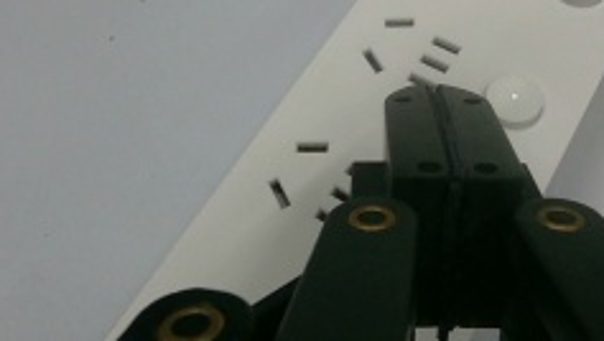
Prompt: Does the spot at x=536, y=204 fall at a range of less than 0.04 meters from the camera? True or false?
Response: False.

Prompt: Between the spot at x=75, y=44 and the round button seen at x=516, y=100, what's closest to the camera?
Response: The round button seen at x=516, y=100.

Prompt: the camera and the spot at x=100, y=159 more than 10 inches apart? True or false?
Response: False.

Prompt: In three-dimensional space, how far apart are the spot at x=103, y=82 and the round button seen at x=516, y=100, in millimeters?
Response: Roughly 135 millimeters.

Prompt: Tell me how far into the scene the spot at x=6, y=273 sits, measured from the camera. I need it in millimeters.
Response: Roughly 174 millimeters from the viewpoint.

